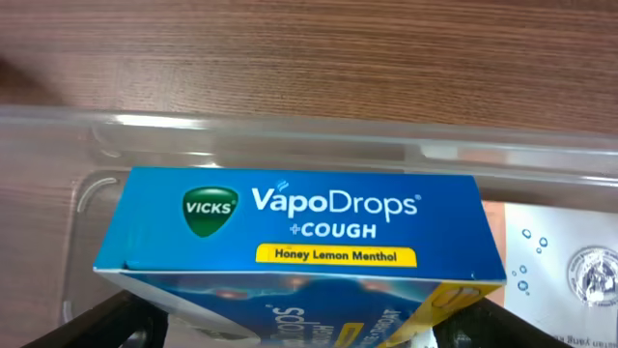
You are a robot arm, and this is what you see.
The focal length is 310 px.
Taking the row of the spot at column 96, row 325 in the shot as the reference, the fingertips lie above it.
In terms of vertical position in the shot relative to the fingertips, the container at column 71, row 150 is further up.
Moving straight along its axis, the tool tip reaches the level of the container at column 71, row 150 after 118 mm.
